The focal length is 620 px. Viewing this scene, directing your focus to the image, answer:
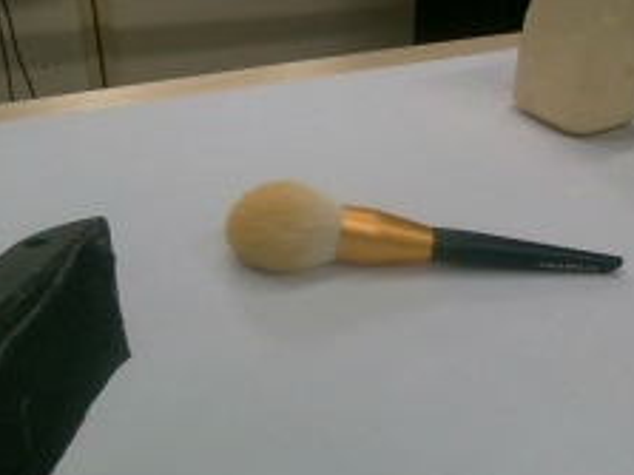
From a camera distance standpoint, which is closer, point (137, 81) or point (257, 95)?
point (257, 95)

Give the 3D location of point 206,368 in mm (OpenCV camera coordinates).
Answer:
(-42, 50, 244)

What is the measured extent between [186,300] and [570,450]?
0.165m

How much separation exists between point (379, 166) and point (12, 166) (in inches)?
8.69

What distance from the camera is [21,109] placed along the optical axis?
0.502 m

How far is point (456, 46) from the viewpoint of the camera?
687 mm

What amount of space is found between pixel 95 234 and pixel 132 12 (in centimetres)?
154.6

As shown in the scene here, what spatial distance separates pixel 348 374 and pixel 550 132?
0.970ft

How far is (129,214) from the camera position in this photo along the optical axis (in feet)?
1.092

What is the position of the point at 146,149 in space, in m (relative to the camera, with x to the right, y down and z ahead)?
(-0.109, -0.057, 0.397)

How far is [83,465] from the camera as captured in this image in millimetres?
206

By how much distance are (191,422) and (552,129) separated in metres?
0.354

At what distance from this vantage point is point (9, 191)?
1.136 feet

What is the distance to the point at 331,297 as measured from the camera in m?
0.282

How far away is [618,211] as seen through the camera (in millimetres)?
356

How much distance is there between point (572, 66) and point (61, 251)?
0.418 m

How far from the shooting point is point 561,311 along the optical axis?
10.97 inches

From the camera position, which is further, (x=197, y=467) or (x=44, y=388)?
(x=197, y=467)

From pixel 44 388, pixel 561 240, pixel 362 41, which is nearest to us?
pixel 44 388

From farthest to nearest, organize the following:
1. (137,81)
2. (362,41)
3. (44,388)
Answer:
(362,41) > (137,81) > (44,388)

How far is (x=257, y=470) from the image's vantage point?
0.678 feet

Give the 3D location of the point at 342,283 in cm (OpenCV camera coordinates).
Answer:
(1.2, 2.1, 29.0)

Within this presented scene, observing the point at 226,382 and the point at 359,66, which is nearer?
the point at 226,382
